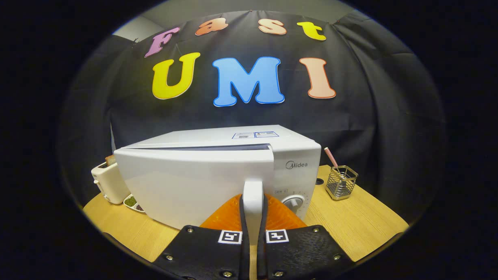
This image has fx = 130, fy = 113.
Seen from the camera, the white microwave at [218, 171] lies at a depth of 150 mm.
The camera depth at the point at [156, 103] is 595 mm.
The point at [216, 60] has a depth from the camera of 573 mm.
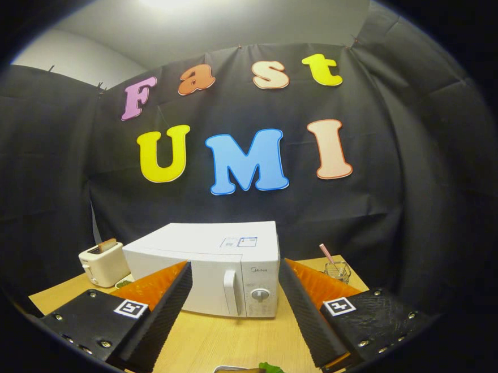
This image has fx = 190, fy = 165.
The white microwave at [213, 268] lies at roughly 352 mm from the camera.
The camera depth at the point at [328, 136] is 736 mm.
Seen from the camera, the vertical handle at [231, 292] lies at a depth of 337 mm.
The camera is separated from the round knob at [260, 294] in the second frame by 339 mm.
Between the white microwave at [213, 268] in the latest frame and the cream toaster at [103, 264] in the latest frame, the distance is 502 mm.
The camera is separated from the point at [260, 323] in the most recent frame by 354 mm.
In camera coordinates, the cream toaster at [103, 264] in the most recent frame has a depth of 472 mm.
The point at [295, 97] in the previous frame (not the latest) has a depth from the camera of 592 mm.
